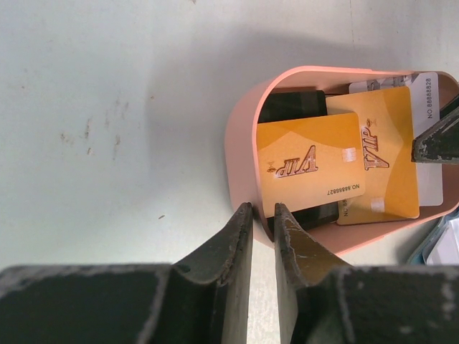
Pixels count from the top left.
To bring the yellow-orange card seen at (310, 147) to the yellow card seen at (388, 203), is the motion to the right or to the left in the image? Right.
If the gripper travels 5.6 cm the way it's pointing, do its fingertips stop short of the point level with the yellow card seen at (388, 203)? No.
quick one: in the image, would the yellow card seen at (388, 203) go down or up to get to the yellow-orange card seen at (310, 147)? Up.
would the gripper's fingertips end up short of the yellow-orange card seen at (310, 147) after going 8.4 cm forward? No.
